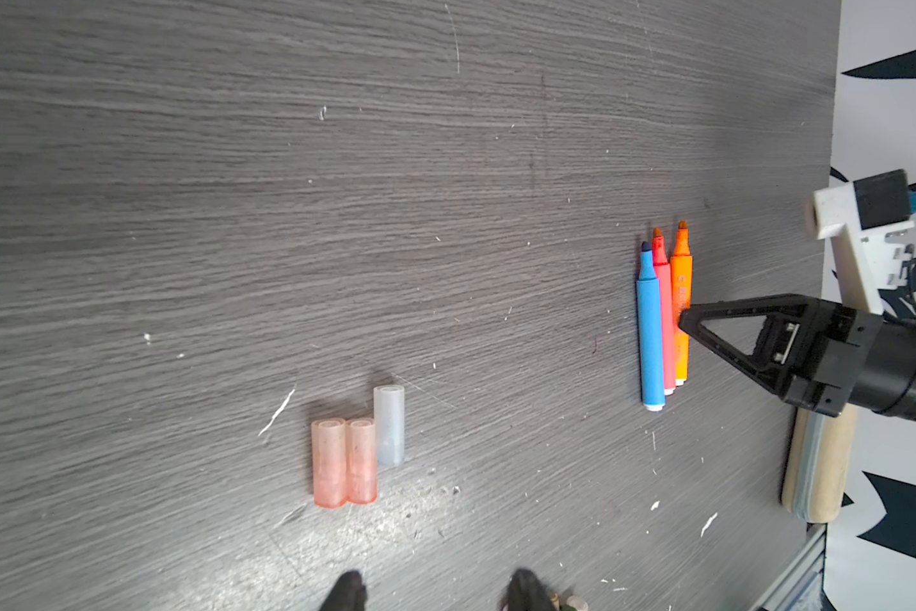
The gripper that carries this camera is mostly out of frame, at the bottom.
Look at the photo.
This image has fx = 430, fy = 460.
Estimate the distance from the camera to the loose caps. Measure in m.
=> 0.201m
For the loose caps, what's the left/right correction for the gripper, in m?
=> 0.032m to the left
